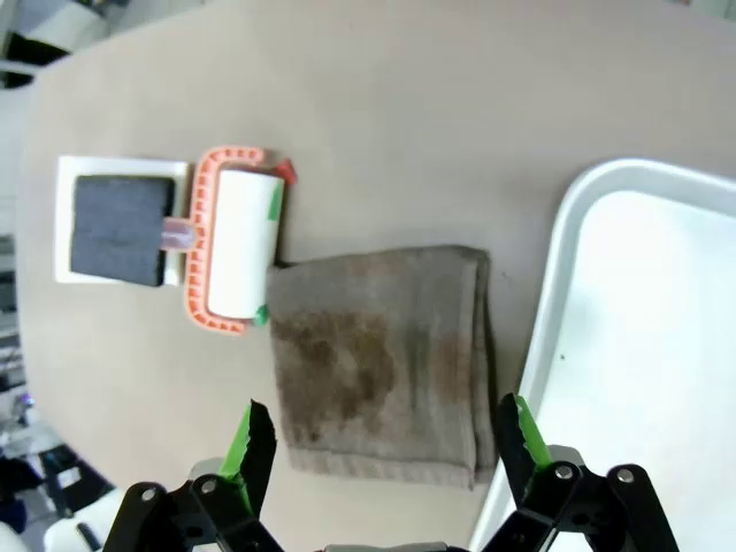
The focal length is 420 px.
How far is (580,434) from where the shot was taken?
229mm

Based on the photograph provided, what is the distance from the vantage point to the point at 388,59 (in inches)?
10.29

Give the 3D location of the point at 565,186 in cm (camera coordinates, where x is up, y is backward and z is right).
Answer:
(5.9, -21.7, 11.8)

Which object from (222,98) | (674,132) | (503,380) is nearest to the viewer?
(674,132)

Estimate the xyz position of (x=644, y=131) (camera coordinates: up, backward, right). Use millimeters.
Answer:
(88, -186, 161)

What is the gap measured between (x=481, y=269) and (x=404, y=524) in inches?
8.70

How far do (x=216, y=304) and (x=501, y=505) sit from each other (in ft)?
0.833

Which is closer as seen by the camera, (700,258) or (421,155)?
(700,258)

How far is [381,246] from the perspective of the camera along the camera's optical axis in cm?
28.6

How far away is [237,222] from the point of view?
0.949 ft

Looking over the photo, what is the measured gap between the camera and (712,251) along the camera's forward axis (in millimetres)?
173

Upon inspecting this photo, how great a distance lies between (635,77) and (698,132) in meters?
0.049

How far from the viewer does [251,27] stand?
1.057 ft

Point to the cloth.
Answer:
[380, 358]

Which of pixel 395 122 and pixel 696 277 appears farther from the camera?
pixel 395 122

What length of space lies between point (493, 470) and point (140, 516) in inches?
9.28

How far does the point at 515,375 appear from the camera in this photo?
24.2cm

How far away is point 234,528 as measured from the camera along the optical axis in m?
0.082
